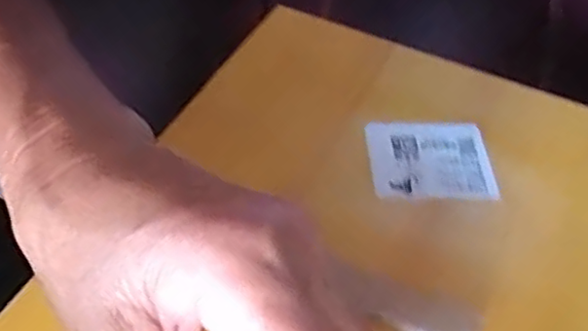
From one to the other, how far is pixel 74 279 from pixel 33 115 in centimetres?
6.1

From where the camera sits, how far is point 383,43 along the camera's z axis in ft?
1.224

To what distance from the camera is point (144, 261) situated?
15.9 cm

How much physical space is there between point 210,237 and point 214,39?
0.483 metres

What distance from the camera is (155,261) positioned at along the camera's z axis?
15.7 centimetres

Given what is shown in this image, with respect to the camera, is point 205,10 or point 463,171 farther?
point 205,10

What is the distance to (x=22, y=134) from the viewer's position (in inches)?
7.91

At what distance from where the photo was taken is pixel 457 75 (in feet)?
1.164

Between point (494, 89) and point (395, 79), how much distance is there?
6.1 centimetres

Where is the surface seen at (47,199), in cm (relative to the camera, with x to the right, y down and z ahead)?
(-6.4, 0.9, 17.9)

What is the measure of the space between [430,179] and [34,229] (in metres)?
0.177

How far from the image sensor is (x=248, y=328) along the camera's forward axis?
14.6cm

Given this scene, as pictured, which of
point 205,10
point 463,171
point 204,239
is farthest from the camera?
point 205,10

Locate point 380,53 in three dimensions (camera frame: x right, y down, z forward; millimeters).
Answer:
(52, -67, 379)

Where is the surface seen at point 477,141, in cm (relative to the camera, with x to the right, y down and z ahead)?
(9.2, -1.2, 31.0)

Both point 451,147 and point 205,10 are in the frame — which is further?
point 205,10

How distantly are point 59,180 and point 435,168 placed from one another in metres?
0.177

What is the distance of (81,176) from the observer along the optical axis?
17.9 centimetres

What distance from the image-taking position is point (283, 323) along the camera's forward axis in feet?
0.474

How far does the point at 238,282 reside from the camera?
0.147 metres

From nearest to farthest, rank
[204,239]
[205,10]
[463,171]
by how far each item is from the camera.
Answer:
[204,239], [463,171], [205,10]

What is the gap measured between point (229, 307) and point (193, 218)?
0.078ft
